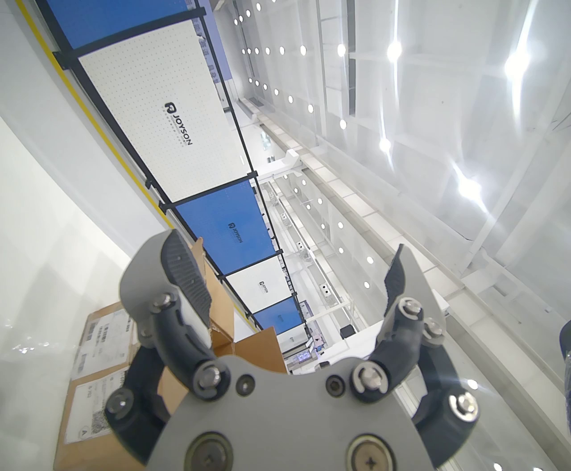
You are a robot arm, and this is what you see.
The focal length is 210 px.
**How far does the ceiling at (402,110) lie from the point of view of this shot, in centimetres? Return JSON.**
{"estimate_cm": 749.9}

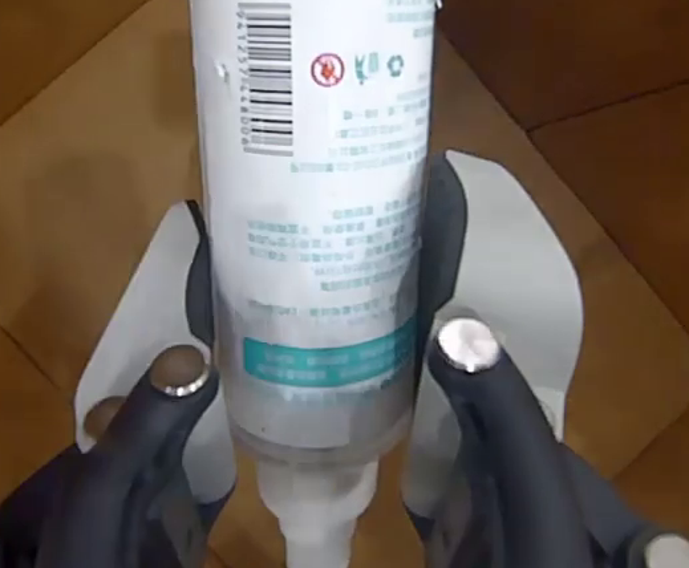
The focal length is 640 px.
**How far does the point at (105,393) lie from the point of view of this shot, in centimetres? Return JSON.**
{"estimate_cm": 9.1}

